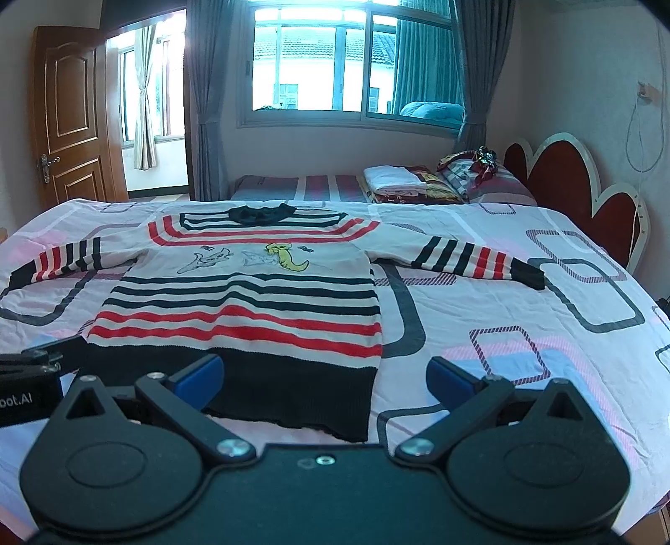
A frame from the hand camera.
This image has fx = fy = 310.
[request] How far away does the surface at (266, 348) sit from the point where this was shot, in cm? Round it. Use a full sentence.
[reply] The surface at (266, 348) lies at roughly 33 cm from the camera.
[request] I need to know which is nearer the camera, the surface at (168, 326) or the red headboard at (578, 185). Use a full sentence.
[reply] Of the surface at (168, 326) and the red headboard at (578, 185), nearest the camera position is the surface at (168, 326).
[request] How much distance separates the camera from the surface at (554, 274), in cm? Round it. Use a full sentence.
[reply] The surface at (554, 274) appears at a camera distance of 51 cm.
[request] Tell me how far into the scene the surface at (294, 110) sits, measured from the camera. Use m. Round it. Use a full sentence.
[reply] From the viewpoint of this photo, the surface at (294, 110) is 1.86 m away.
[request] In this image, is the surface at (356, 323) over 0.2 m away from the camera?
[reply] Yes.
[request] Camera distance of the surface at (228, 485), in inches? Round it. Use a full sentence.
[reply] The camera is separated from the surface at (228, 485) by 2 in.
